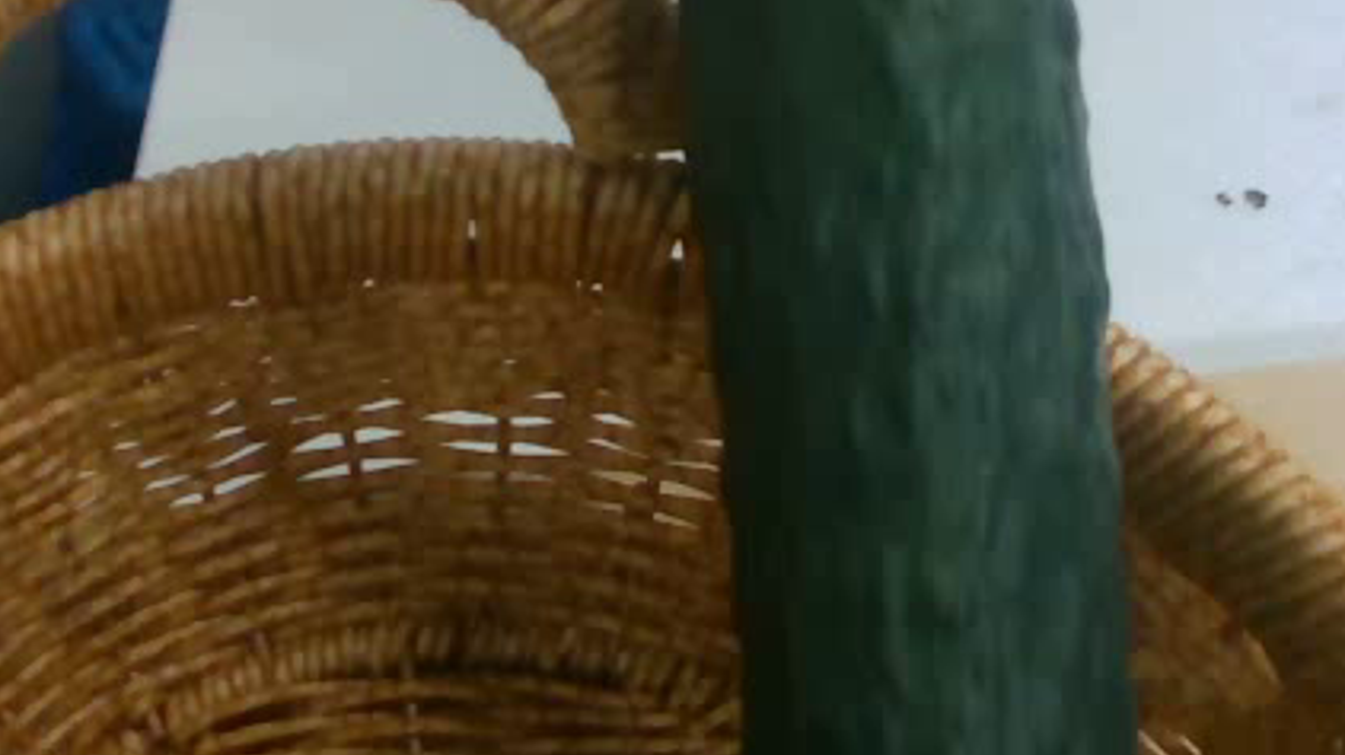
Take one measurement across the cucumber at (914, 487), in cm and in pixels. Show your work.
Physical size ≈ 3.7 cm
Edge pixels: (729, 505), (1116, 469)
Size in pixels = √((1116 - 729)² + (505 - 469)²) = 389 px
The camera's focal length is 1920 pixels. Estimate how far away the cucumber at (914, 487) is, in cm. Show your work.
Depth = focal length · physical size / size in pixels = 1920 · 3.7 / 389 = 18.3 cm
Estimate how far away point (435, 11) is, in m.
0.352
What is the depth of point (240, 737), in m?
0.287
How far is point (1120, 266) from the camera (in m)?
0.313
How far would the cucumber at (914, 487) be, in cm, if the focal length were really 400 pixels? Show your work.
Depth = focal length · physical size / size in pixels = 400 · 3.7 / 389 = 3.8 cm
